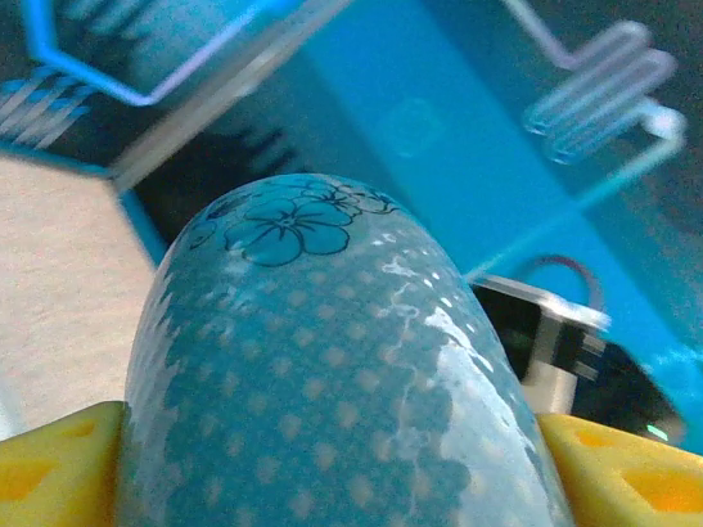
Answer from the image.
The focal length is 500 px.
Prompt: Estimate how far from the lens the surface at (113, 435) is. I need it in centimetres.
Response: It's about 8.0 cm away.

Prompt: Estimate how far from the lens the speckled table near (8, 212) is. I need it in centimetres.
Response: It's about 60.3 cm away.

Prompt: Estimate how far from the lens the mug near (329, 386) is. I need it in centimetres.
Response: It's about 6.5 cm away.

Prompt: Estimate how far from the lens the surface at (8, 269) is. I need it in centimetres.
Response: It's about 55.2 cm away.

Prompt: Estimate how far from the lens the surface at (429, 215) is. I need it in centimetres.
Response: It's about 78.8 cm away.

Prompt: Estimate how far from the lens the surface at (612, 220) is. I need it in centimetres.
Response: It's about 72.3 cm away.

